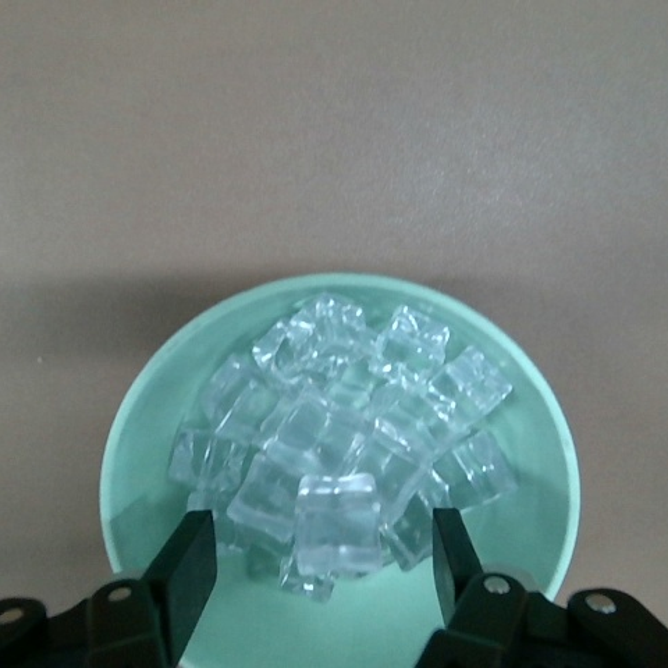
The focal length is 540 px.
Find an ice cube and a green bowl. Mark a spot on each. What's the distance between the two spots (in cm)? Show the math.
Ice cube: at (337, 508), depth: about 17.7 cm
Green bowl: at (377, 619), depth: about 18.1 cm
Difference across the image: about 4.1 cm
Depth difference = 18.1 - 17.7 = 0.4 cm
Distance = sqrt(difference across the image^2 + depth difference^2) = sqrt(4.1^2 + 0.4^2) = 4.1 cm
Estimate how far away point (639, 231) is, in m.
0.191
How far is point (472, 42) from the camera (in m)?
0.180
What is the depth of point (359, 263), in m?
0.192
